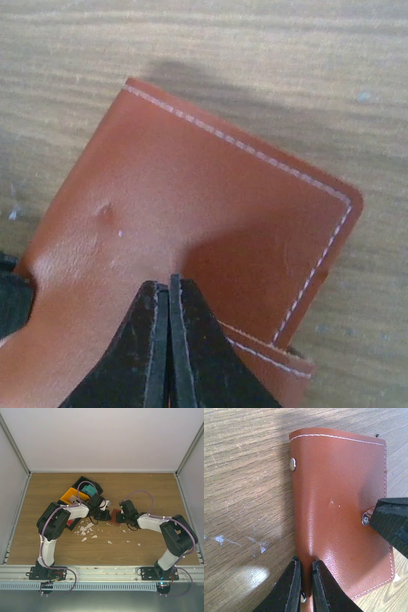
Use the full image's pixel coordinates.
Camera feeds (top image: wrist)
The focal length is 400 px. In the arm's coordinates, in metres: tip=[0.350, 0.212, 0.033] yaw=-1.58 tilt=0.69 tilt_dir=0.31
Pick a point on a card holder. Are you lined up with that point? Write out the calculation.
Card holder: pixel (175, 186)
Going straight down, the gripper lands at: (188, 292)
Gap right in the picture ≈ 0.001 m
Gap up in the picture ≈ 0.030 m
Picture right, in the arm's axes = (cos(yaw), sin(yaw)) = (cos(-1.58), sin(-1.58)) = (-0.009, -1.000)
Picture up, in the arm's axes = (-sin(yaw), cos(yaw)) = (1.000, -0.009)
Move = gap right × picture right + gap up × picture up = 0.001 × (-0.009, -1.000) + 0.030 × (1.000, -0.009) = (0.030, -0.001) m
Target = tip + move = (0.350, 0.212) + (0.030, -0.001) = (0.380, 0.211) m
Length of the move = √(0.030² + (-0.001)²) = 0.030 m
Lined up (within 0.02 m)? 0.030 ≥ 0.02, so no
